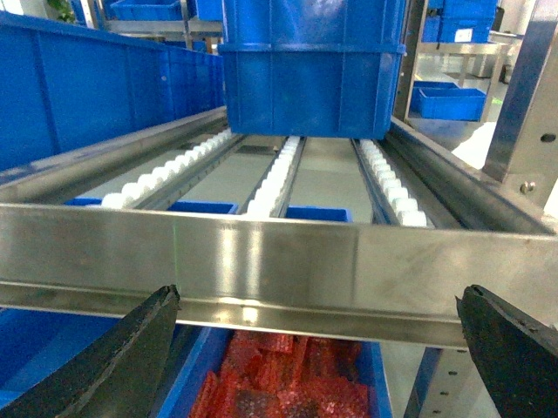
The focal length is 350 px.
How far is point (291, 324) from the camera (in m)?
0.269
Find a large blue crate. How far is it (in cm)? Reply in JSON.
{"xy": [312, 67], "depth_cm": 64.0}
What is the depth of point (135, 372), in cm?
7.7
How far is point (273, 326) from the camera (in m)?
0.269
